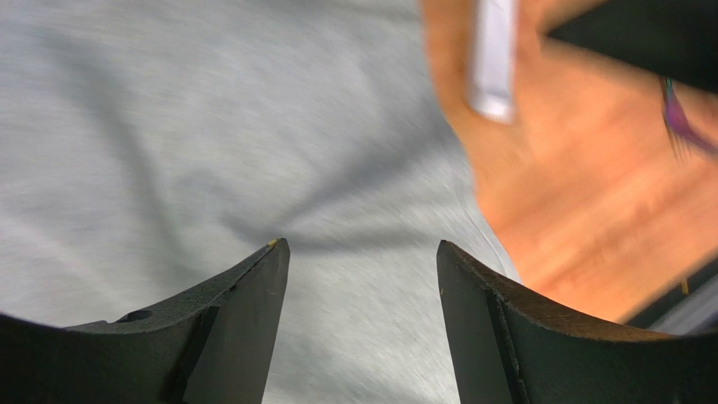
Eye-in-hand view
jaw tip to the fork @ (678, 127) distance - 38.1 centimeters
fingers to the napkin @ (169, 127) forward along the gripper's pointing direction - 11.2 centimeters
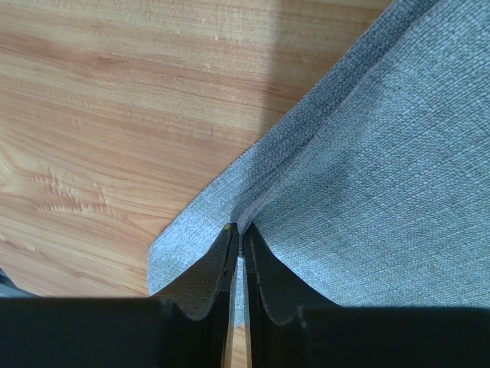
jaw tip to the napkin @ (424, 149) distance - 7.7 centimeters
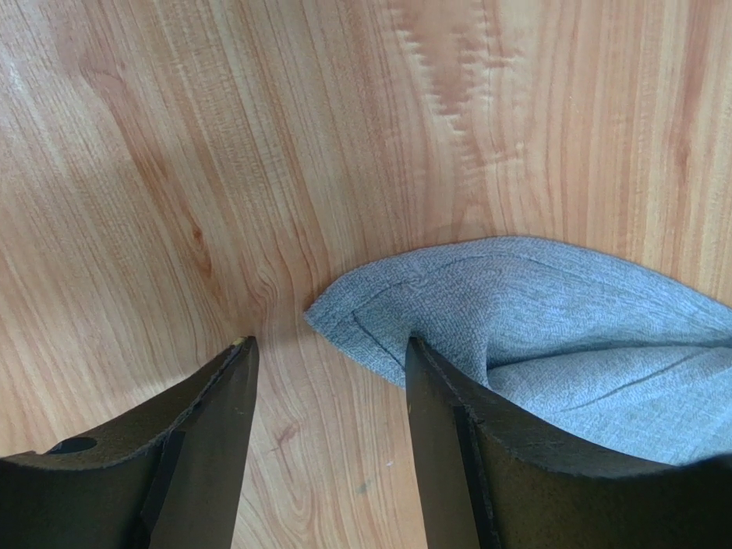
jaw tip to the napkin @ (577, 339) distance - 10.1 centimeters
